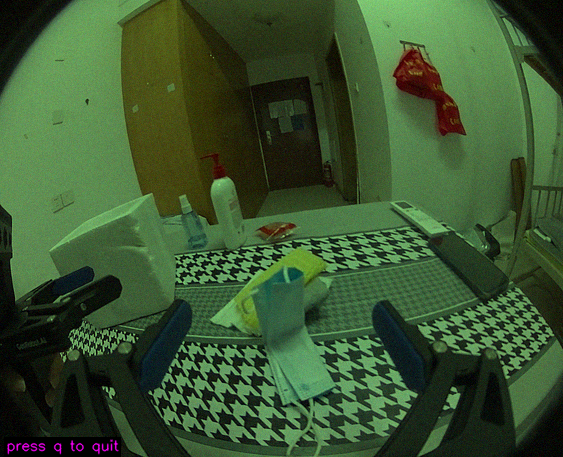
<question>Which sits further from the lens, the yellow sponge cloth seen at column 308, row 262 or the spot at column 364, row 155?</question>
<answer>spot at column 364, row 155</answer>
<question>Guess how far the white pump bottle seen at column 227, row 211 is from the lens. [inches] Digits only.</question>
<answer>16.1</answer>
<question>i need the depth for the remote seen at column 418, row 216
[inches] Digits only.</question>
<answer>15.4</answer>
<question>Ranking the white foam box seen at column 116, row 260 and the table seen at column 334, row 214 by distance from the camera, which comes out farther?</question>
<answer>table</answer>
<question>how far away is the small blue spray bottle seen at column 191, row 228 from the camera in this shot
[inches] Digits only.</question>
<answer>18.3</answer>
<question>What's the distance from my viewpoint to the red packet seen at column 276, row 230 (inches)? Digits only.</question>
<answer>17.1</answer>
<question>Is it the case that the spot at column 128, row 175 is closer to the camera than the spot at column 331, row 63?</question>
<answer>Yes</answer>
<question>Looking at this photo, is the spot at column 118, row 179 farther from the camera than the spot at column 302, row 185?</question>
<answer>No</answer>
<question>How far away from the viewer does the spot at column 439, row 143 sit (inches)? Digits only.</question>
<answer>41.0</answer>
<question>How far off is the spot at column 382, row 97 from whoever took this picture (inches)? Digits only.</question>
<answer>39.6</answer>
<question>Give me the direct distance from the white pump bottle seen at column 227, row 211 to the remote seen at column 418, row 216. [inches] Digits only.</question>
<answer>15.7</answer>
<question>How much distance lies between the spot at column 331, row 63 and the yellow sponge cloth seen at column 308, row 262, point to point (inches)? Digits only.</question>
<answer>113.8</answer>
